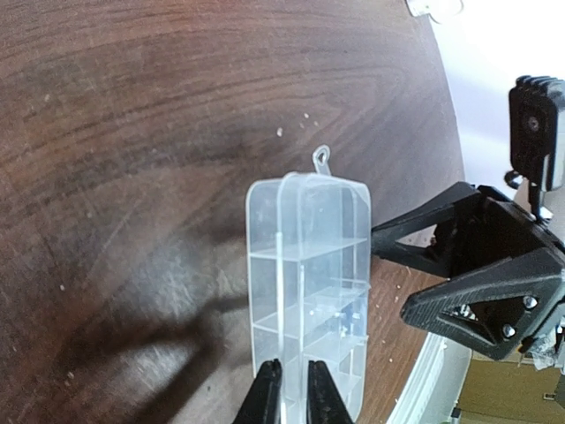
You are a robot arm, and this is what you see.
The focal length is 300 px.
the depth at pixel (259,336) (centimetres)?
Around 9.7 cm

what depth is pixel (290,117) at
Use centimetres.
Around 12.8 cm

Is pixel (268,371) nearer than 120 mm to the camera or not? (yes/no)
Yes

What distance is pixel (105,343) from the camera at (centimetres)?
Around 7.0 cm

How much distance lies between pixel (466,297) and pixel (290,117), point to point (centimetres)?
Around 10.9 cm

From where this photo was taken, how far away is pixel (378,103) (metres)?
Around 0.198 m

